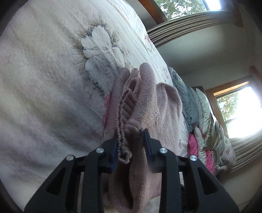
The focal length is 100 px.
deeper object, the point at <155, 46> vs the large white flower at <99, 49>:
point at <155, 46>
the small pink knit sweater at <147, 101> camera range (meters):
0.130
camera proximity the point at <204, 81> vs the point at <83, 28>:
point at <83, 28>
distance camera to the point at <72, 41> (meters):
0.105
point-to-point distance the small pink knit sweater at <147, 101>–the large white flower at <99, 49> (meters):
0.132
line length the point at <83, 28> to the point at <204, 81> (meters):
2.218
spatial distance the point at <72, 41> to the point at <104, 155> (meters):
0.157
